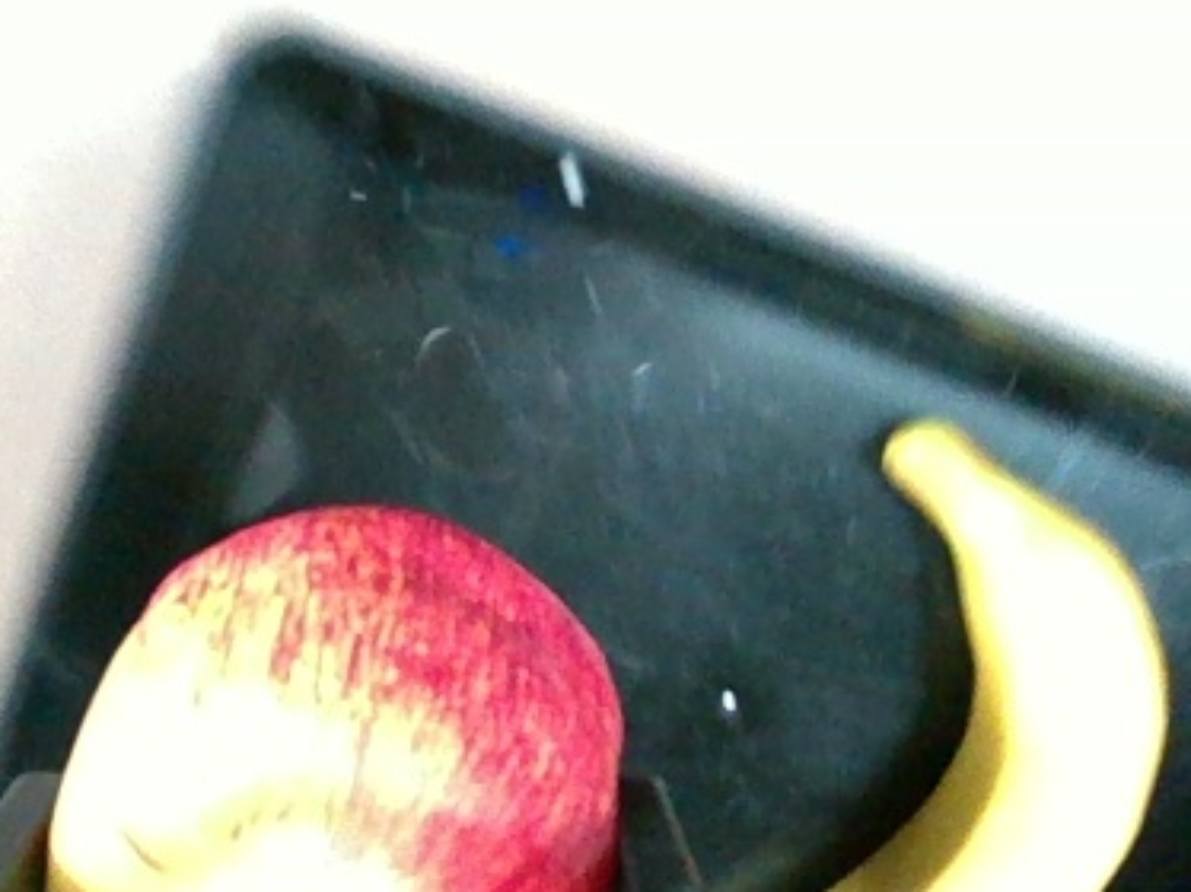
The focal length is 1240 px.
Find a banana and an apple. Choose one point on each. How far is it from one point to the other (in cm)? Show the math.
Banana: at (988, 877), depth: about 29.3 cm
Apple: at (329, 887), depth: about 12.1 cm
Offset in the image plane: about 15.9 cm
Depth offset = 29.3 - 12.1 = 17.2 cm
Distance = sqrt(offset in the image plane^2 + depth offset^2) = sqrt(15.9^2 + 17.2^2) = 23.4 cm
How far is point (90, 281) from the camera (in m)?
0.332
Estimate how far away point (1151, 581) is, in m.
0.315
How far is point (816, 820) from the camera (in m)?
0.333
